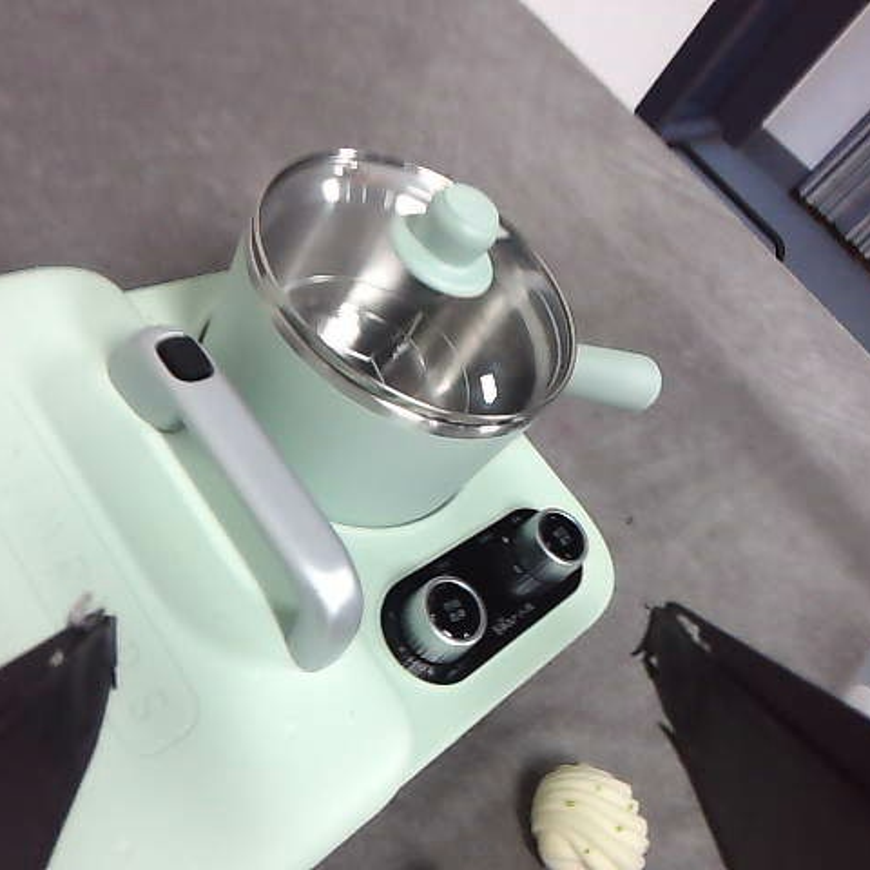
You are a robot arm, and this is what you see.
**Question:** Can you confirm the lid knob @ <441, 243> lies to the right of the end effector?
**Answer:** Yes

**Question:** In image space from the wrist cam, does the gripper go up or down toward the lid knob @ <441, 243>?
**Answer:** Up

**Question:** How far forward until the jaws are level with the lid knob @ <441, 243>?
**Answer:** 23.6 centimetres

